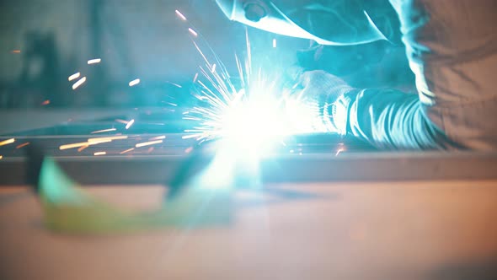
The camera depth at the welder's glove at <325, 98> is 77.8 cm.
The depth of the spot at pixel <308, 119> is 82.3 cm.
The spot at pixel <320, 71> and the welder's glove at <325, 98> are 6.9 cm apart.
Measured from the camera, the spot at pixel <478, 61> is 52.3 cm away.
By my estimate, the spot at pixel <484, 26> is 51.4 cm from the camera.
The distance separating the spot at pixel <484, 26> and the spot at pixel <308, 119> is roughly 35.8 cm.
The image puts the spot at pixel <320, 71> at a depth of 82.4 cm.
